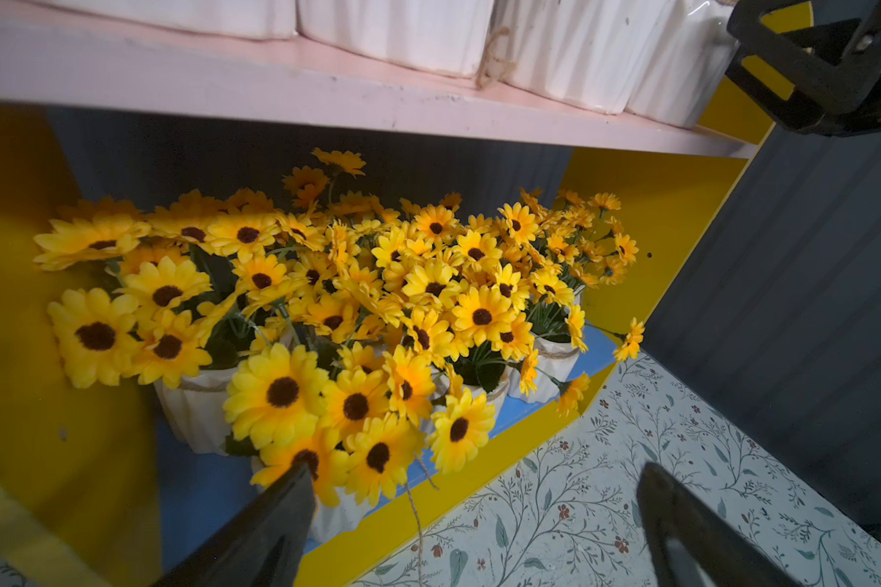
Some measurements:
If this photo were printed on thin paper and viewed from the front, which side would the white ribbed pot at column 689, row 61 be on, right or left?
right

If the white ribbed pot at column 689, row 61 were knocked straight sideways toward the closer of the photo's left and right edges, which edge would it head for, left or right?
right

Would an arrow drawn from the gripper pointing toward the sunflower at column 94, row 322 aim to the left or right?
left

